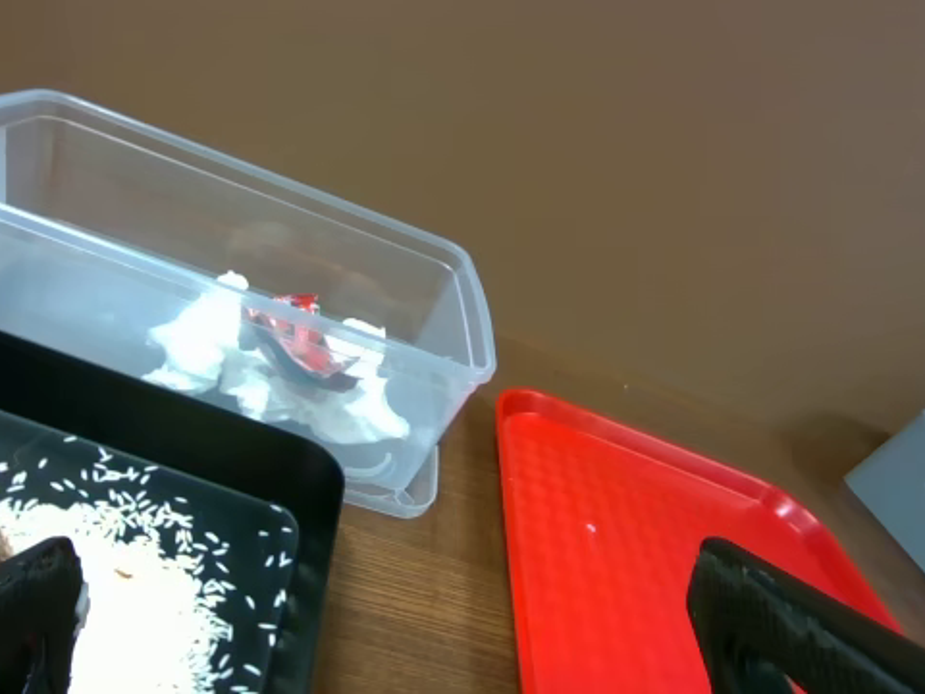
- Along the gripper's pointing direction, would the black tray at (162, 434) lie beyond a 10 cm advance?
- yes
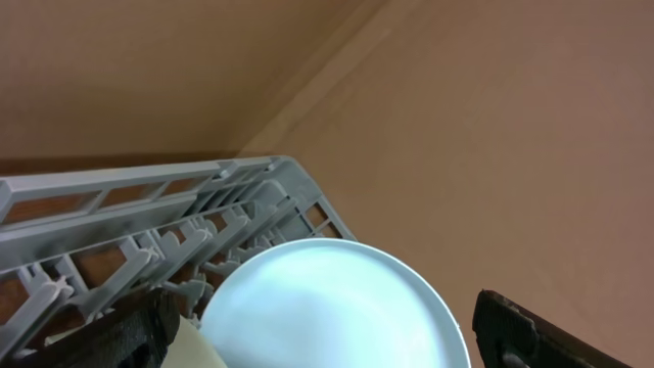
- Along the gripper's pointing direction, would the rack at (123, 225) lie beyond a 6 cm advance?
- yes
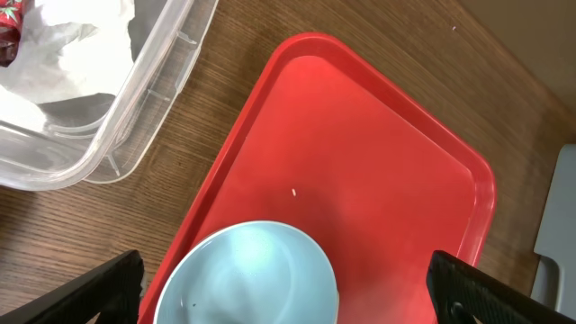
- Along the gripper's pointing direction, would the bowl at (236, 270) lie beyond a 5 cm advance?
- yes
